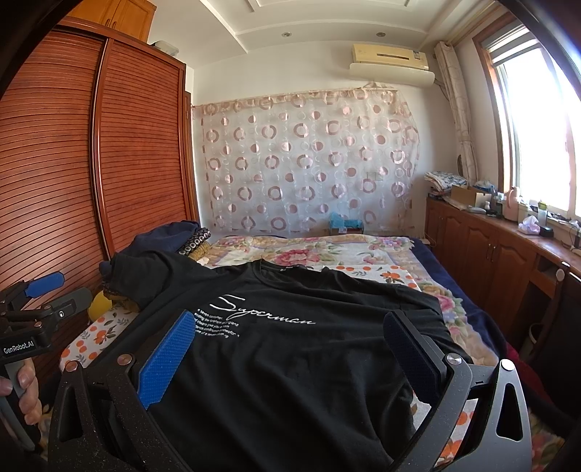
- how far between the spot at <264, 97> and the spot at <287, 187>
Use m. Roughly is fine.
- ~0.9 metres.
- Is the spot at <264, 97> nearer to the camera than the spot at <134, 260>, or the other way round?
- The spot at <134, 260>.
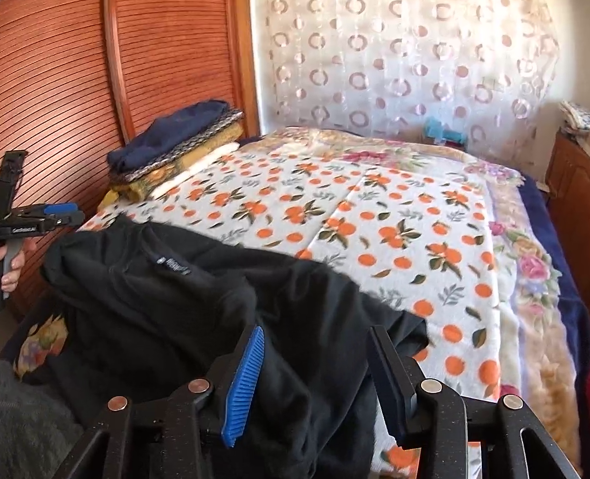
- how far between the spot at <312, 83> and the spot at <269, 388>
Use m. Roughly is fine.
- ~2.3 metres.
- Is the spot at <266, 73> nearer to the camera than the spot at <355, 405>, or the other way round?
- The spot at <355, 405>.
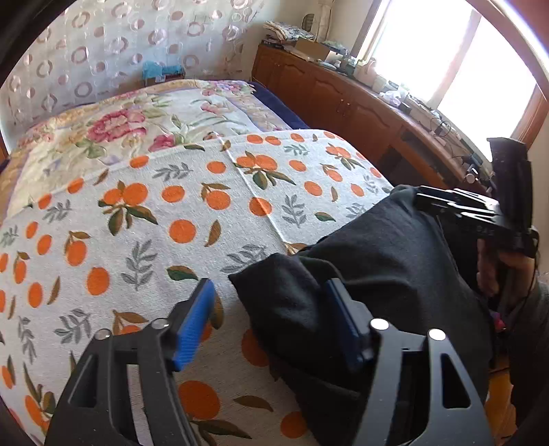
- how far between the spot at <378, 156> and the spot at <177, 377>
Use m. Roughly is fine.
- ~1.3 metres.
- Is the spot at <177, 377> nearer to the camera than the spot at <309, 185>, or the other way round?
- The spot at <177, 377>.
